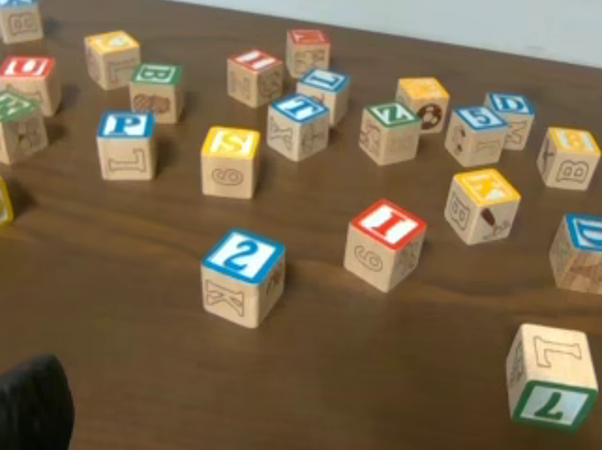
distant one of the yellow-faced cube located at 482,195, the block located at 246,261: The yellow-faced cube.
